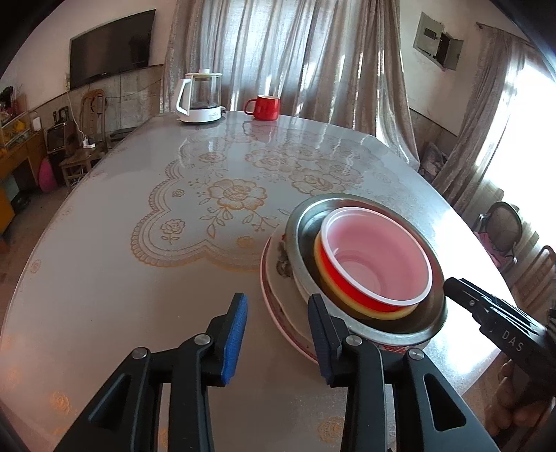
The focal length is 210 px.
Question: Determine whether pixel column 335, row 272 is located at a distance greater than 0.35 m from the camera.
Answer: No

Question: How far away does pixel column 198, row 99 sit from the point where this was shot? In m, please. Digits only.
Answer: 0.494

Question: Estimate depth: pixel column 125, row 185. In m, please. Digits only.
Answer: 0.292

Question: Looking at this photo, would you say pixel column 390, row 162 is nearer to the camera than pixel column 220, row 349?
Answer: No

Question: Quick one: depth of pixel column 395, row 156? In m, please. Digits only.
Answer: 0.681

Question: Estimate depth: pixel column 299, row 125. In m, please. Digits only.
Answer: 0.669

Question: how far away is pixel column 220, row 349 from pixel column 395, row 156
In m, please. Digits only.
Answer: 0.859

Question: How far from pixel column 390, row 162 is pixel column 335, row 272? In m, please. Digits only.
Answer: 0.639

